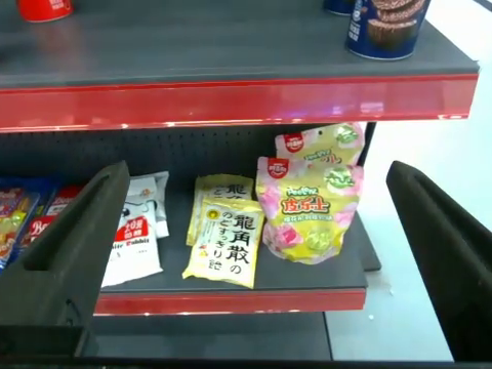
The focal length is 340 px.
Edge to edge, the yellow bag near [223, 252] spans 12.1 cm.
